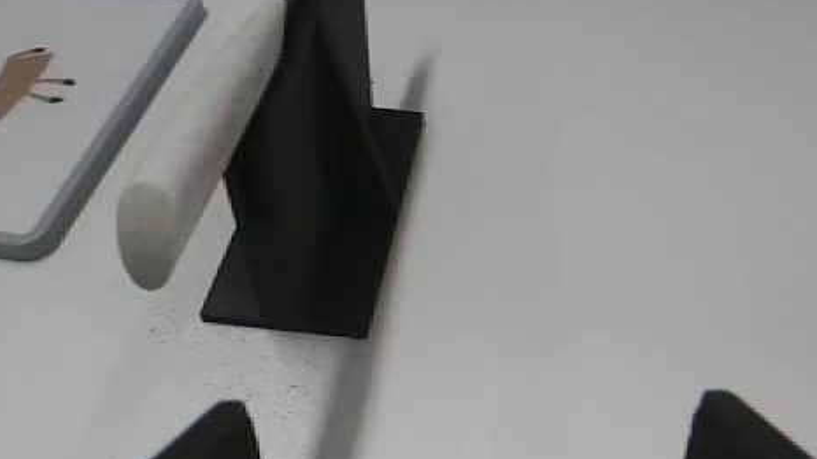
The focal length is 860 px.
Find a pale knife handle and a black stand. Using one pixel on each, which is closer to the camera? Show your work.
Pale knife handle: pixel (165, 197), depth ≈ 24.6 cm
Black stand: pixel (318, 174), depth ≈ 38.1 cm
Compare the depths: 24.6 < 38.1
Closer: pale knife handle
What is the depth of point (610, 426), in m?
0.37
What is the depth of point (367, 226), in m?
0.43
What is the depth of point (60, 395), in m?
0.38
